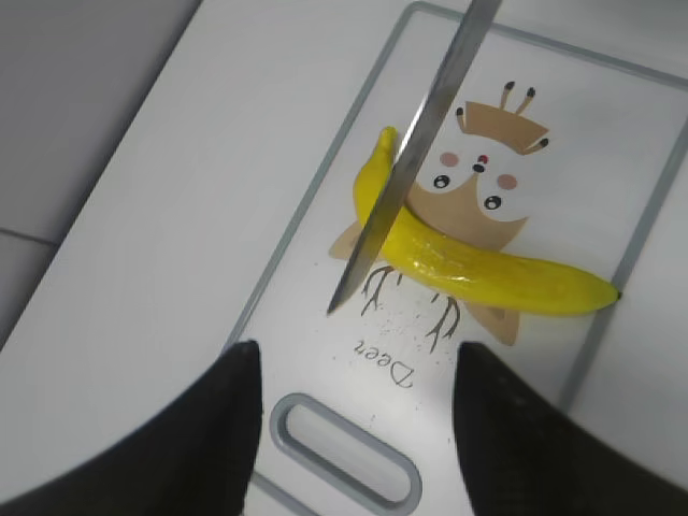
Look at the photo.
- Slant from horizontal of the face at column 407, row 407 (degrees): 1
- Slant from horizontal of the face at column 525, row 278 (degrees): 4
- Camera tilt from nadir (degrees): 19
